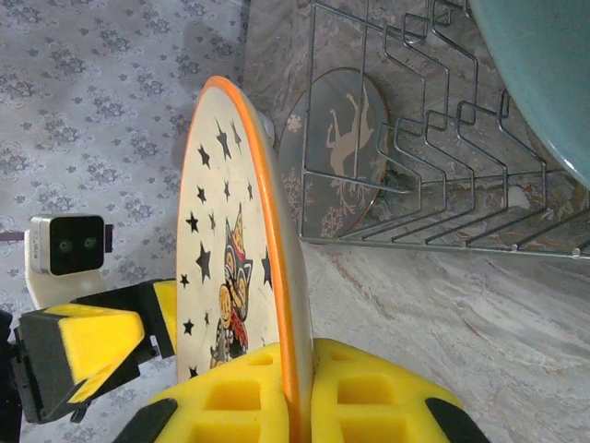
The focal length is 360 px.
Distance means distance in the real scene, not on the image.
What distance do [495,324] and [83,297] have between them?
1.026 feet

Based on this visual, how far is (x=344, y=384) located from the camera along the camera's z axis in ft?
0.232

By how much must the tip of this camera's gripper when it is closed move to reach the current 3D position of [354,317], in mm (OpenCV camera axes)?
(66, 75, 322)

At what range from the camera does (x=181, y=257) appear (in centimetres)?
25.4

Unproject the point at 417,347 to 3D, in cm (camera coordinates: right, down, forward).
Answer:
(11.6, 12.0, 34.4)

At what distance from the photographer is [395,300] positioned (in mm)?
369

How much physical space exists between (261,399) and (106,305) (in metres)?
0.242

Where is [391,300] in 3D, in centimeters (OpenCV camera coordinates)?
(9.9, 8.1, 37.3)

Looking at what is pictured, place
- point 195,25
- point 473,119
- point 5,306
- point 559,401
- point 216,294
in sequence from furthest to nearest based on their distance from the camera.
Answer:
1. point 195,25
2. point 5,306
3. point 473,119
4. point 559,401
5. point 216,294

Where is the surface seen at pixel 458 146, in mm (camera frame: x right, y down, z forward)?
(147, -68, 324)

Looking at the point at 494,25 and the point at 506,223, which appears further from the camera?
the point at 506,223

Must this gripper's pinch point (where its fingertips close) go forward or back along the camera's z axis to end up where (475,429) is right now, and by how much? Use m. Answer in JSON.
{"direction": "back", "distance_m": 0.039}

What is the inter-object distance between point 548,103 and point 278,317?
10.2cm

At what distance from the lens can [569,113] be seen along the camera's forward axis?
0.105 meters

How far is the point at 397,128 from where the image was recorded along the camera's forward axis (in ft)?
1.208

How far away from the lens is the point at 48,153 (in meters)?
0.581

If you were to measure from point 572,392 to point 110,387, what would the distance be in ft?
1.032

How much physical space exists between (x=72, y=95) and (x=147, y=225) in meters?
0.250

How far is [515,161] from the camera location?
28.2 cm

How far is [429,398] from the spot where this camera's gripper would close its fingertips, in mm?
38

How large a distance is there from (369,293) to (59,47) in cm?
61.9

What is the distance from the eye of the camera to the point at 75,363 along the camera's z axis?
184 millimetres

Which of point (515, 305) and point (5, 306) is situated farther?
point (5, 306)

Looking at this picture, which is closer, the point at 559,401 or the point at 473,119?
the point at 559,401

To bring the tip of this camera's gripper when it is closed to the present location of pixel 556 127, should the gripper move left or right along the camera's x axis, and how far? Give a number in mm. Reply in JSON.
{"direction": "right", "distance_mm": 77}

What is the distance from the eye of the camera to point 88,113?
0.611 metres

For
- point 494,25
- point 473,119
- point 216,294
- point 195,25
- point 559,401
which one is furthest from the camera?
point 195,25
